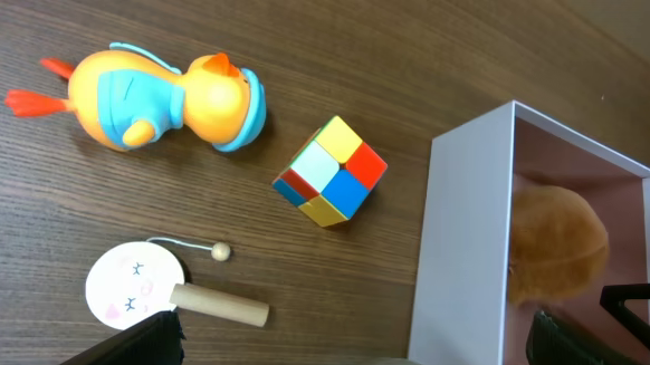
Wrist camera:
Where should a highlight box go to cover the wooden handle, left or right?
left
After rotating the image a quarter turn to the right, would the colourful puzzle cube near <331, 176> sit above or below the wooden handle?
below
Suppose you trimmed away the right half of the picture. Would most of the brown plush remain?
no
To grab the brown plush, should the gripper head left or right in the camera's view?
right
